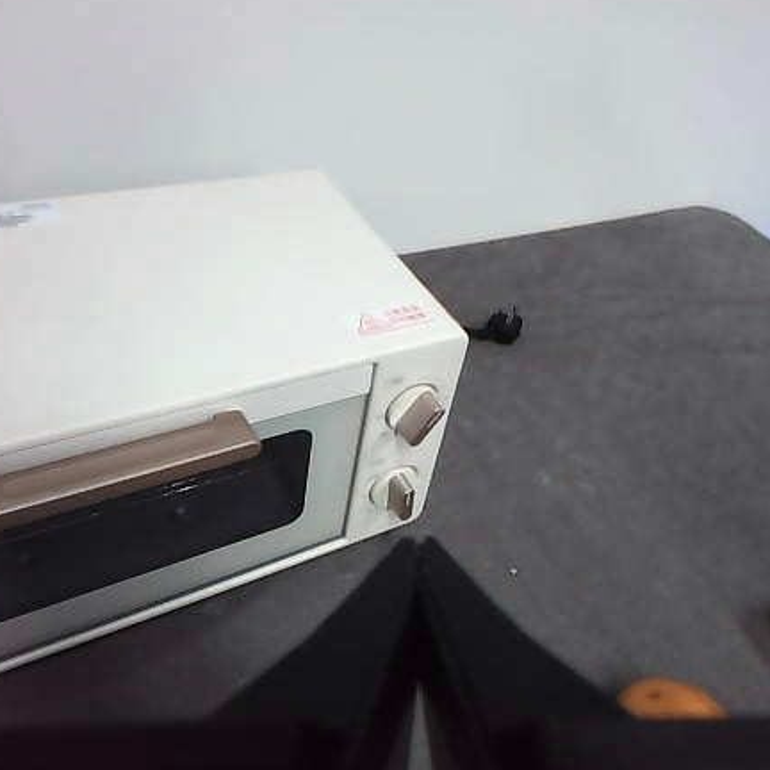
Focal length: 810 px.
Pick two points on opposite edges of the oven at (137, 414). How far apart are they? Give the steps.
Physical size: about 26.7 cm
Edges: (113, 194), (160, 614)
Size in the image = sqrt((160 - 113)^2 + (614 - 194)^2) = 423 px
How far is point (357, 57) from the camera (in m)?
0.734
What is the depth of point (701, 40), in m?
0.924
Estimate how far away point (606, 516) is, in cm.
66.9
